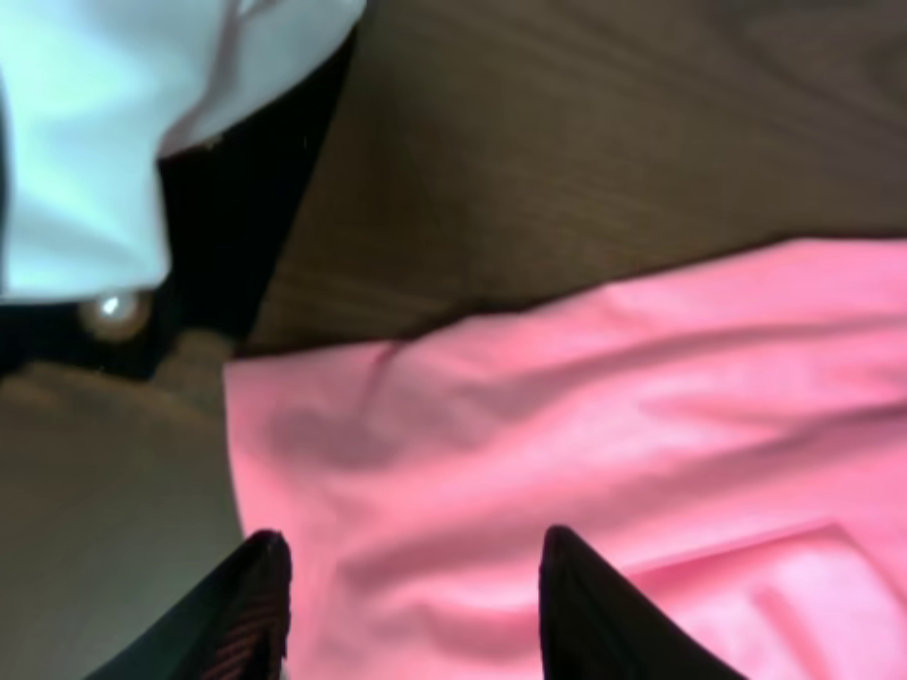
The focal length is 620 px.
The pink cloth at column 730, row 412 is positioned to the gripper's right.
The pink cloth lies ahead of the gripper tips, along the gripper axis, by 0.163 meters.
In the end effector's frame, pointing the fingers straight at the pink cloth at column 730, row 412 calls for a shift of 0.149 meters right and 0.078 meters down.
